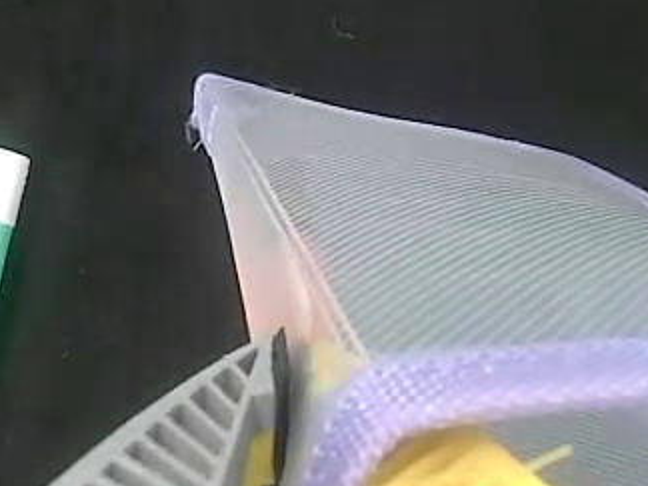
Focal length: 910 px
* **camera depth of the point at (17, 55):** 29 centimetres
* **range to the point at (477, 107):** 32 centimetres
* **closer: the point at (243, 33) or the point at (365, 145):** the point at (365, 145)
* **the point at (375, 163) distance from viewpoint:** 23 centimetres
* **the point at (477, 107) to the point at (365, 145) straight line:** 9 centimetres
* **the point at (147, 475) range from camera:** 10 centimetres
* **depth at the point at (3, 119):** 29 centimetres
